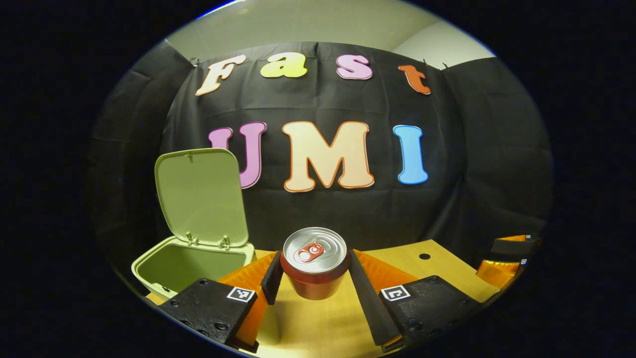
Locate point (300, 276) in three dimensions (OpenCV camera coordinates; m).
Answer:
(-0.013, 0.083, 0.102)

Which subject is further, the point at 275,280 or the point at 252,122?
the point at 252,122

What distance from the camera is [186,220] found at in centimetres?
21.4

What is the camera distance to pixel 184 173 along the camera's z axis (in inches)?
7.84

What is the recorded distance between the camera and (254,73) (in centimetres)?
54.2

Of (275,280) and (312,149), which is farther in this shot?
(312,149)

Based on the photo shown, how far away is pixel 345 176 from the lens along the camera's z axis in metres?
0.597

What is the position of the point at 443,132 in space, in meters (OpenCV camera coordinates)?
(0.648, -0.290, 0.580)

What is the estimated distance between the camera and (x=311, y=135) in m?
0.574

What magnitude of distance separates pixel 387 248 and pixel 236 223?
627 millimetres

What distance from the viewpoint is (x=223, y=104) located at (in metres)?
0.546

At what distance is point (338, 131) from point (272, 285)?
591mm

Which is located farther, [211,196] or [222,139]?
[222,139]

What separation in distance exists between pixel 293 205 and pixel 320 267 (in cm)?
51.4

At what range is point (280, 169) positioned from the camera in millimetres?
587

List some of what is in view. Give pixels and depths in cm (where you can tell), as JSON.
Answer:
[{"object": "red pop can", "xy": [314, 263], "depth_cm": 10.5}, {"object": "green bin", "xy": [184, 266]}, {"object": "wooden table", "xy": [318, 323]}]

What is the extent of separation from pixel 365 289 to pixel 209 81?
101.4 cm

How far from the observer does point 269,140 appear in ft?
1.878
